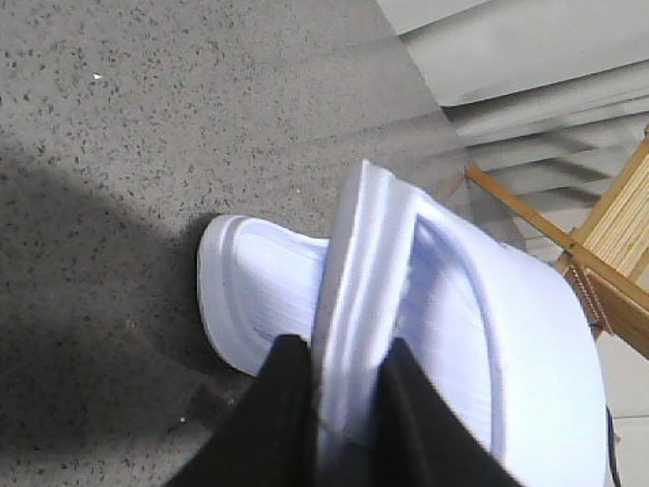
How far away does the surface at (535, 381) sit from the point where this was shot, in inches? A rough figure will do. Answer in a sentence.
The surface at (535, 381) appears at a camera distance of 6 in.

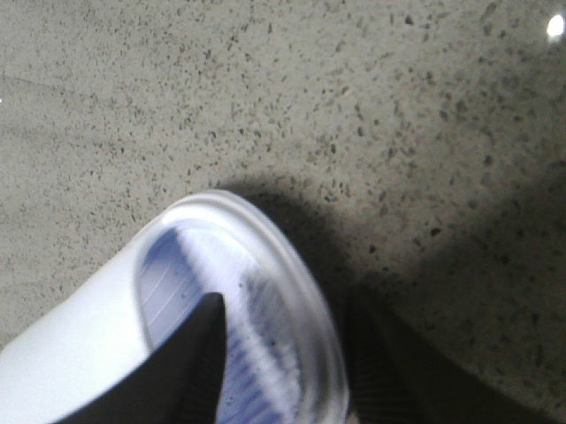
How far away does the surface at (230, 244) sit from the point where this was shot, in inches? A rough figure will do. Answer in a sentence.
The surface at (230, 244) appears at a camera distance of 5 in.

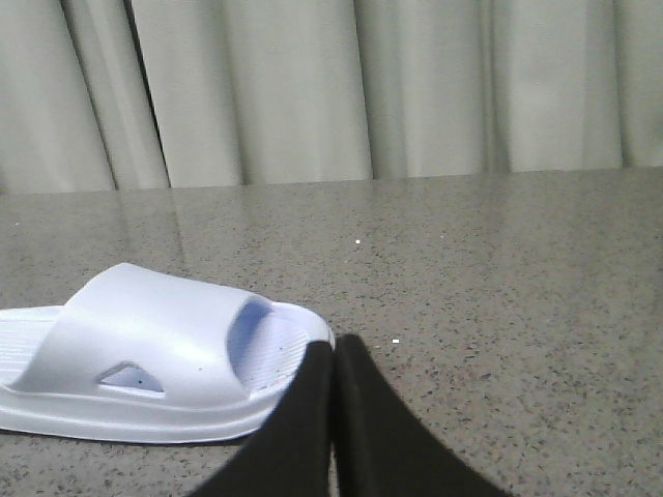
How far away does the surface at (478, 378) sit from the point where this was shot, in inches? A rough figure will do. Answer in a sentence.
The surface at (478, 378) appears at a camera distance of 10 in.

